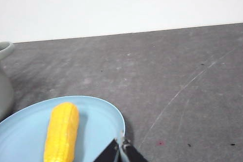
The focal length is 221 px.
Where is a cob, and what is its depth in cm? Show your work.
Position in the image: (61, 139)
Edge pixels: (46, 138), (75, 142)
Apparent size = √((75 - 46)² + (142 - 138)²) = 29 px
Physical size ≈ 3.6 cm
Depth = focal length × physical size / apparent size = 221 × 3.6 / 29 = 27.4 cm
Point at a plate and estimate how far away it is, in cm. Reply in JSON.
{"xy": [4, 155], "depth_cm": 30.4}
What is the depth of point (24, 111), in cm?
36.3
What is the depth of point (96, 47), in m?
0.659
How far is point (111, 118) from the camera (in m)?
0.341
